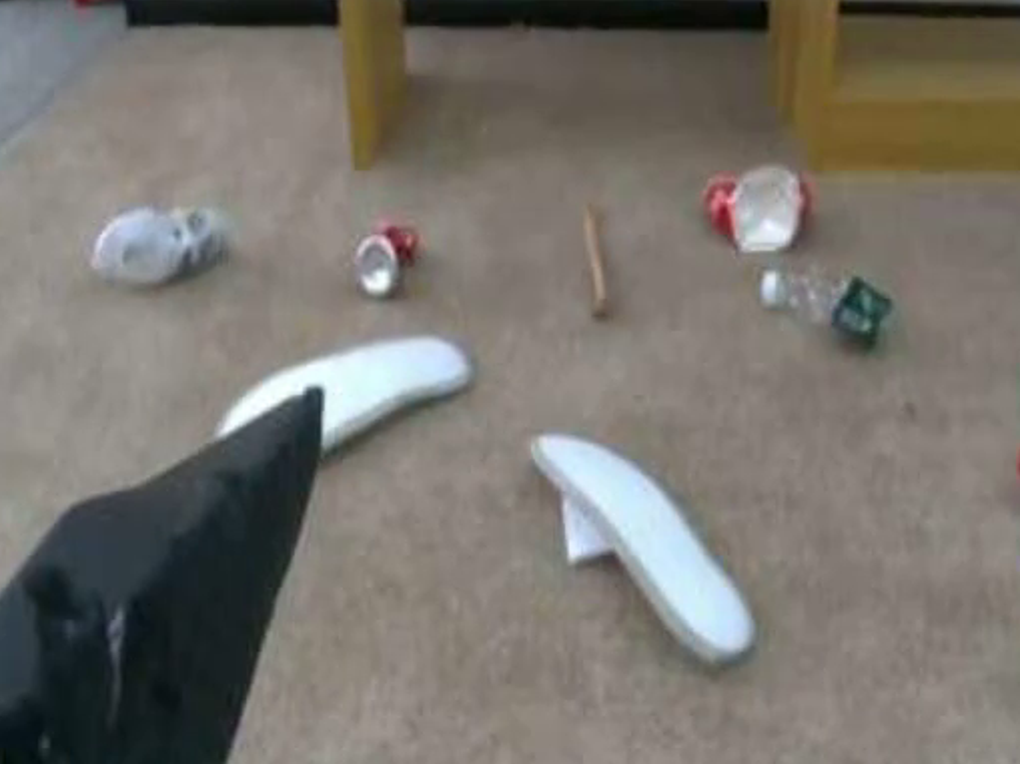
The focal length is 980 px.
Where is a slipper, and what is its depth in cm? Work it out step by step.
Position in the image: (622, 516)
Opposite edges: (535, 463), (755, 628)
Apparent size = sqrt((755 - 535)^2 + (628 - 463)^2) = 275 px
Real size ≈ 22.3 cm
Depth = focal length * real size / apparent size = 980 * 22.3 / 275 = 79.5 cm
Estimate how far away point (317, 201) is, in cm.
132.8
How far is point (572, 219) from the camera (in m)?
1.302
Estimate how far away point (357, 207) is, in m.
1.320
